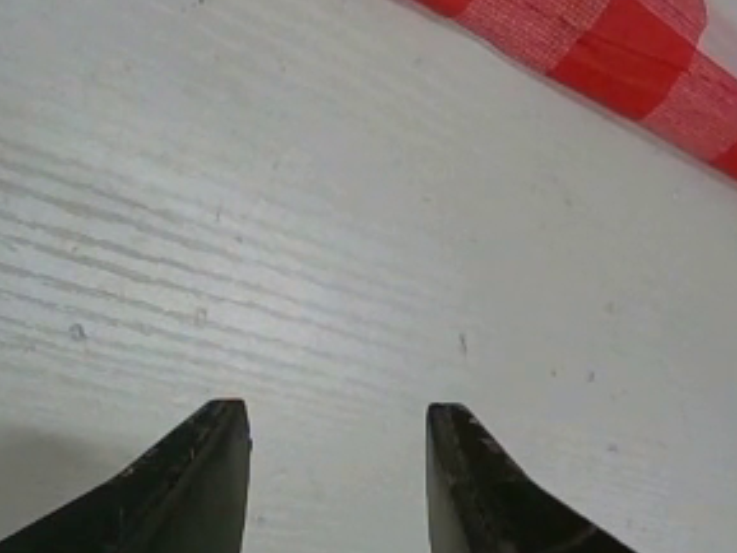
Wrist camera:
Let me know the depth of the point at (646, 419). 0.263m
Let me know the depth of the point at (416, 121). 0.225m
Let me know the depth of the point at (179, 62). 0.192m
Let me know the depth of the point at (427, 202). 0.224m
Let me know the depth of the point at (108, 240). 0.181m
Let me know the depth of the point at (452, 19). 0.232m
